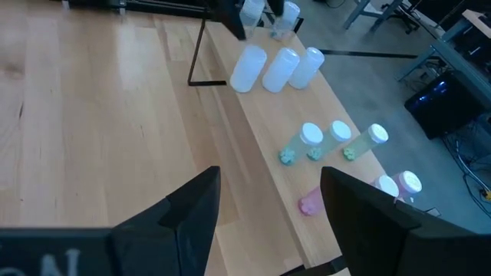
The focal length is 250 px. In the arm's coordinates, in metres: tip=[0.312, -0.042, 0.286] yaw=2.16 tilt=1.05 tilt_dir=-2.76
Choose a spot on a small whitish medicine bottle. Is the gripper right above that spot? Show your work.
Small whitish medicine bottle: pixel (308, 138)
Going straight down, the gripper lands at: (178, 275)
Error right in the picture ≈ 0.093 m
Error up in the picture ≈ 0.110 m
Picture right, in the arm's axes = (cos(yaw), sin(yaw)) = (cos(2.16), sin(2.16)) = (-0.556, 0.831)
Picture up, in the arm's axes = (-sin(yaw), cos(yaw)) = (-0.831, -0.556)
Move = error right * picture right + error up * picture up = 0.093 * (-0.556, 0.831) + 0.110 * (-0.831, -0.556) = (-0.143, 0.016) m
Target = tip + move = (0.312, -0.042) + (-0.143, 0.016) = (0.169, -0.026) m
Distance to move = sqrt((-0.143)^2 + 0.016^2) = 0.144 m
Lined up (within 0.02 m)? 0.144 >= 0.02, so no
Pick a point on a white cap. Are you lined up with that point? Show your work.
White cap: pixel (340, 129)
Going straight down, the gripper lands at: (178, 275)
Error right in the picture ≈ 0.141 m
Error up in the picture ≈ 0.135 m
Picture right, in the arm's axes = (cos(yaw), sin(yaw)) = (cos(2.16), sin(2.16)) = (-0.556, 0.831)
Picture up, in the arm's axes = (-sin(yaw), cos(yaw)) = (-0.831, -0.556)
Move = error right * picture right + error up * picture up = 0.141 * (-0.556, 0.831) + 0.135 * (-0.831, -0.556) = (-0.191, 0.042) m
Target = tip + move = (0.312, -0.042) + (-0.191, 0.042) = (0.121, 0.000) m
Distance to move = sqrt((-0.191)^2 + 0.042^2) = 0.196 m
Lined up (within 0.02 m)? 0.196 >= 0.02, so no
